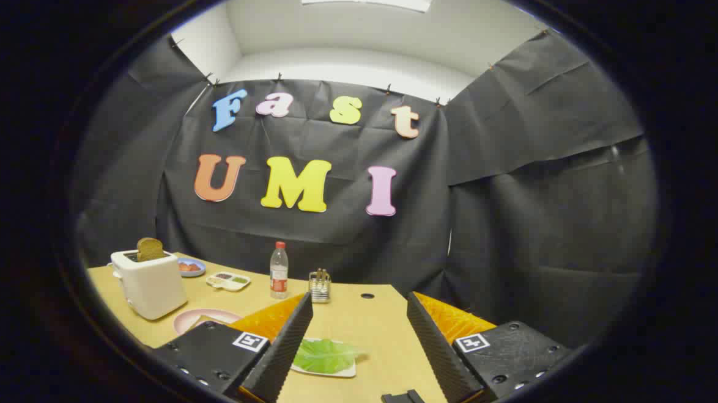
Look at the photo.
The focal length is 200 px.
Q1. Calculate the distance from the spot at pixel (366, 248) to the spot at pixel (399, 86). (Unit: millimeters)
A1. about 1354mm

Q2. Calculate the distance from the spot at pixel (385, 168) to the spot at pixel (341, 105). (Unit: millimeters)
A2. about 568mm

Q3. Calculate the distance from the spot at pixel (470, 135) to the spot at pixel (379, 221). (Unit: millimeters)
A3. about 783mm

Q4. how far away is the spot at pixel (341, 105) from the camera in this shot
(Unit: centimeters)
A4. about 112.7cm

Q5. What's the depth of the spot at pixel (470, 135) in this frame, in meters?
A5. about 0.949m

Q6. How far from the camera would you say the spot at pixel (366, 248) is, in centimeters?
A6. about 103.1cm

